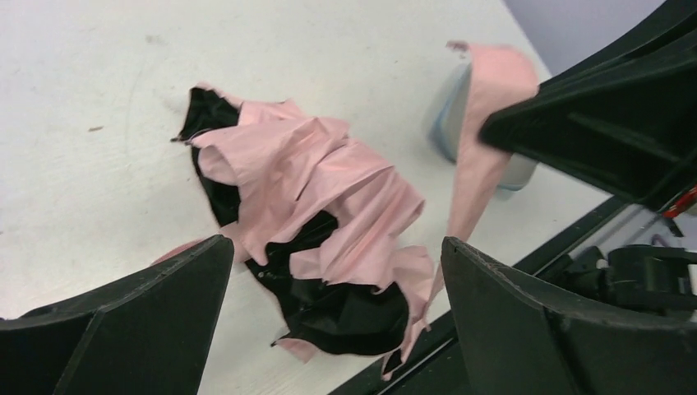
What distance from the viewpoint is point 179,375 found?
0.10 meters

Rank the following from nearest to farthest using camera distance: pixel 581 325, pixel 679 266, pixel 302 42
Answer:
1. pixel 581 325
2. pixel 679 266
3. pixel 302 42

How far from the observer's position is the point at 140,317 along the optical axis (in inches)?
3.38

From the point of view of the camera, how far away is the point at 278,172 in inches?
11.89

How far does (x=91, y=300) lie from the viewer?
8.2 centimetres

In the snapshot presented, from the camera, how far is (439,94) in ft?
1.78

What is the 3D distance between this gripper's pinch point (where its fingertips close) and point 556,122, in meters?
0.11

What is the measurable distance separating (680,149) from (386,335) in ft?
0.83

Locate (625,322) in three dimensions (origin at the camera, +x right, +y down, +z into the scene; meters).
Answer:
(0.045, 0.019, 0.057)

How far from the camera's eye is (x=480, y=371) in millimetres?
106

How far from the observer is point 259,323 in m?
0.36

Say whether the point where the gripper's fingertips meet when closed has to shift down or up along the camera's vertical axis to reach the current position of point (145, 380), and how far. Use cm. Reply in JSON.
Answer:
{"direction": "down", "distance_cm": 2.8}

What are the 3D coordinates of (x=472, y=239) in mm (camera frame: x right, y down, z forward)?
(168, 49, 475)

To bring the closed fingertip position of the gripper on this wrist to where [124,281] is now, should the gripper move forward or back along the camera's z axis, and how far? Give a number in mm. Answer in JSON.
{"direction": "back", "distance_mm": 54}

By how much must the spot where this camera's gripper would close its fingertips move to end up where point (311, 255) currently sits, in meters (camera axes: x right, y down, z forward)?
(-0.021, 0.023, 0.117)

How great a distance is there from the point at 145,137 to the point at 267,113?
5.36 inches

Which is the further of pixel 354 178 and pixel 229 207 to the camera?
pixel 229 207

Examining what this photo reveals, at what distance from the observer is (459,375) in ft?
1.34

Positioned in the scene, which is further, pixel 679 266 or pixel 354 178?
pixel 679 266

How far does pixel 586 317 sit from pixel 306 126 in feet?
0.87

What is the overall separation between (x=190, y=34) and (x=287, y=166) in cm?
25.9

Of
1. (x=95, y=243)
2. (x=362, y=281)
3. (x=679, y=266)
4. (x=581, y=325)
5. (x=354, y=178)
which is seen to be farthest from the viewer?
(x=679, y=266)

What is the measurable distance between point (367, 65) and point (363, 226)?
32.6 centimetres

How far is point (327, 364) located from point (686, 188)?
1.056 feet

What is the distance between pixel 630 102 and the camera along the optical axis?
0.14m

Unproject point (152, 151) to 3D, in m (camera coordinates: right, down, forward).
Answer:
(-0.205, -0.053, 0.373)

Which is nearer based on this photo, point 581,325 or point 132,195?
point 581,325
